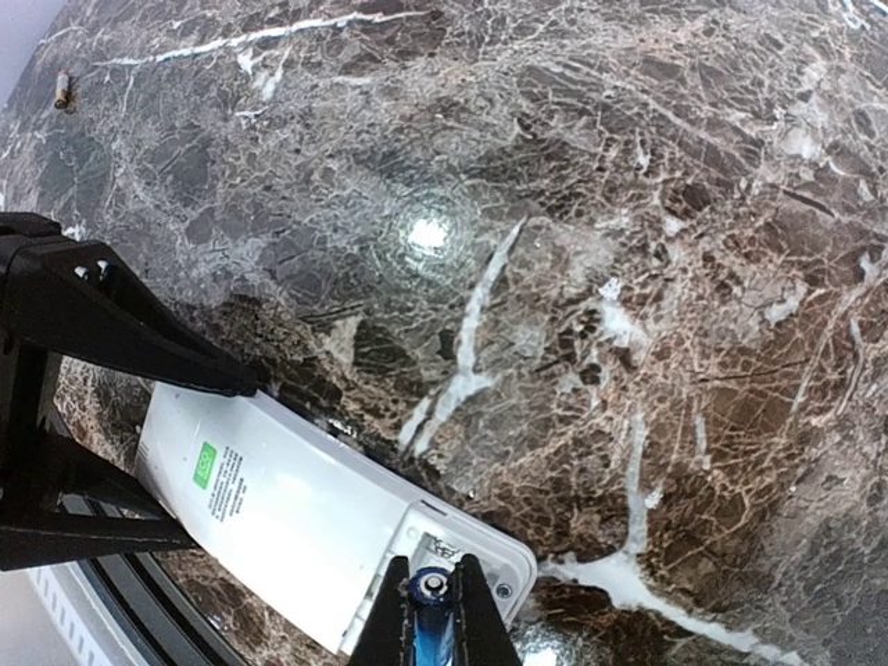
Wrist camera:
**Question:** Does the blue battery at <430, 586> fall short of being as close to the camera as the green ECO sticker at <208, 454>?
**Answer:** no

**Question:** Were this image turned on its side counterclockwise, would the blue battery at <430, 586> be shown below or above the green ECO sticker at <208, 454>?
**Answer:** above

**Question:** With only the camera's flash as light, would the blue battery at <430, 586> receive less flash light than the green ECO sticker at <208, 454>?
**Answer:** no

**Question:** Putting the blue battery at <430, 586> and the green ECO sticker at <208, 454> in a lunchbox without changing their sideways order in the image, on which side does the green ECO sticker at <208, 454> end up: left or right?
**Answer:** left

